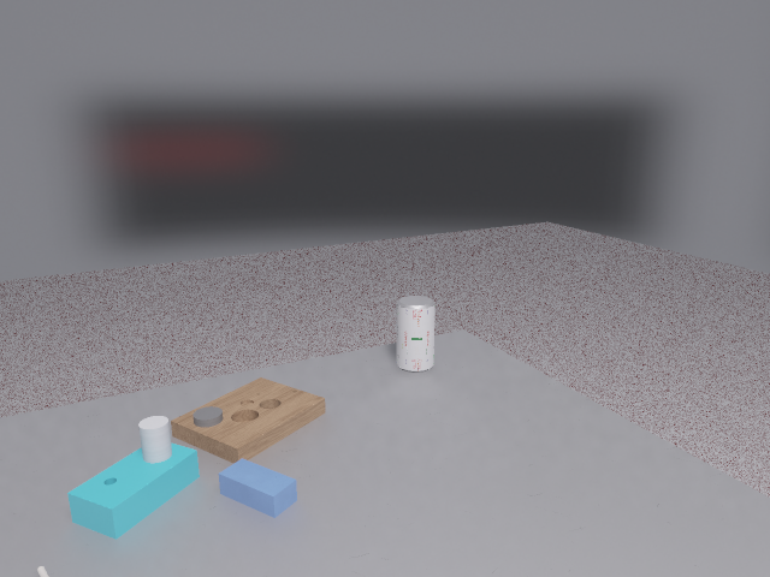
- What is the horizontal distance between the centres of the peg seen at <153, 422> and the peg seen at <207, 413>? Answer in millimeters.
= 117
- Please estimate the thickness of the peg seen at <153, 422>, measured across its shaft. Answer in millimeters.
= 34
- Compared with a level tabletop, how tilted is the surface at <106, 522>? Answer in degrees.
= 90
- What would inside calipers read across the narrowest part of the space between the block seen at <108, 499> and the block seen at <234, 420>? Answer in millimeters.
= 45
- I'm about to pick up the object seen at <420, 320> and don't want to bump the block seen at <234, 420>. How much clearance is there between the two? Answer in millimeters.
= 194
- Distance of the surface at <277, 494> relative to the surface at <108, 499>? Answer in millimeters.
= 179
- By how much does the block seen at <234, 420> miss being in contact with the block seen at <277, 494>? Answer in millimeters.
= 30
